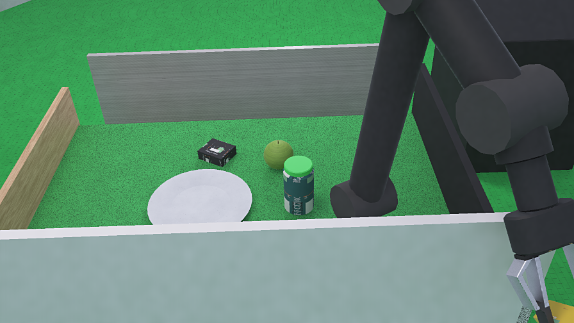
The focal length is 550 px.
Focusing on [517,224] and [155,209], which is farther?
[155,209]

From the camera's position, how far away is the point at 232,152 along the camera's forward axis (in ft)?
5.115

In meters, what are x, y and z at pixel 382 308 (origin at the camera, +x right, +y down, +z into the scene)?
(0.165, 0.253, 0.946)

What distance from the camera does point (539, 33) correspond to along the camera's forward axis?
7.254 ft

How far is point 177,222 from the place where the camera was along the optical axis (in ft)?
4.444

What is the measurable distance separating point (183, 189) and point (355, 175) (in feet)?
1.798

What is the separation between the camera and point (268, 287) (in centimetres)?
90.5

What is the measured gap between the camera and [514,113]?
0.701m

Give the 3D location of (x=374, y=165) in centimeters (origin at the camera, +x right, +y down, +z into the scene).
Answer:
(16.7, 0.8, 104.9)

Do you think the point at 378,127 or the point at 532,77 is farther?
the point at 378,127

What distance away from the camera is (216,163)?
153.6cm

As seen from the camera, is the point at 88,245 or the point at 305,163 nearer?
the point at 88,245

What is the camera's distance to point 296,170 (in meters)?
1.290

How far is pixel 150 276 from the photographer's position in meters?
0.882

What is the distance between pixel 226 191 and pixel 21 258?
64.8 centimetres

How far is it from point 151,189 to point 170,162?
120 millimetres

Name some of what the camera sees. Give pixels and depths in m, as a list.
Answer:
- jar (298, 185): 1.304 m
- plate (200, 198): 1.425 m
- box (217, 152): 1.541 m

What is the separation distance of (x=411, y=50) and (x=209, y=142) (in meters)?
0.844
